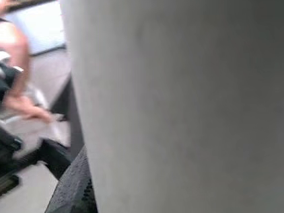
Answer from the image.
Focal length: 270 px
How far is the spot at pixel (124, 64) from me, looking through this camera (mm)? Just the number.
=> 46
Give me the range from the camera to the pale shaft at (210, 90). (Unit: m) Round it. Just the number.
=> 0.04
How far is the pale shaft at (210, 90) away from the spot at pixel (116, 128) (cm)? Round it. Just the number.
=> 2
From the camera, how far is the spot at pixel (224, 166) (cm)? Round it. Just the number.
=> 5
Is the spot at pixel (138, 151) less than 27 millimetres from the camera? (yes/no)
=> No
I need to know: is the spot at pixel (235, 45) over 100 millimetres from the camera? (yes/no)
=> No
